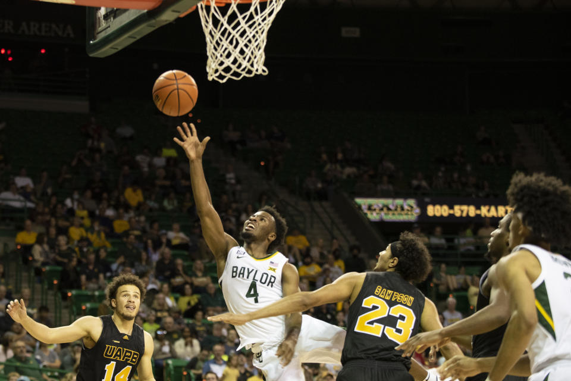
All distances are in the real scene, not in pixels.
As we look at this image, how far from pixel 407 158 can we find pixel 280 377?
16384 millimetres

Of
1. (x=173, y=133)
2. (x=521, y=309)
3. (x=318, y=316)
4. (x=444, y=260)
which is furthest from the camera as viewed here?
(x=173, y=133)

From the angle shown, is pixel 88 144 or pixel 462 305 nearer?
pixel 462 305

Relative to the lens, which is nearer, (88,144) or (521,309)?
(521,309)

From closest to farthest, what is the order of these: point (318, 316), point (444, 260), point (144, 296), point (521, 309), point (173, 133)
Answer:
point (521, 309) < point (144, 296) < point (318, 316) < point (444, 260) < point (173, 133)

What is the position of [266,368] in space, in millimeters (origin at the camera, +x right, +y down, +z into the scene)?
(-153, 1406, 5828)

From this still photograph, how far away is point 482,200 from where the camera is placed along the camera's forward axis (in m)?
18.9

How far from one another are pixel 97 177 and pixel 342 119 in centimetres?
917

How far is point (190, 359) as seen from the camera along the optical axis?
10742 millimetres

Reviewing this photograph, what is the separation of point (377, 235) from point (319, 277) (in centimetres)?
372

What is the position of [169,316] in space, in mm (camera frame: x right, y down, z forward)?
(-1807, 1965, 11539)

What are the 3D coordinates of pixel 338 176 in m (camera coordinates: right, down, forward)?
(1.42, -0.37, 19.73)

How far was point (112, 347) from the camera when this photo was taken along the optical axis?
576cm

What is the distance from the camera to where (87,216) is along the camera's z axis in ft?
48.5

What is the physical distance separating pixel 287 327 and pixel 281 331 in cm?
25

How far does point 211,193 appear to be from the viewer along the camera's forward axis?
57.3 ft

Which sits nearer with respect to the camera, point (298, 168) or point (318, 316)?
point (318, 316)

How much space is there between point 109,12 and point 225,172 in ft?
41.1

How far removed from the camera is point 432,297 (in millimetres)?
14891

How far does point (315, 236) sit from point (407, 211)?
2.49 metres

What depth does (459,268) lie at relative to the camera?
16.1 metres

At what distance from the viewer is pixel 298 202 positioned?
63.4 feet

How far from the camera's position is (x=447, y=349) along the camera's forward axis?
18.1 ft
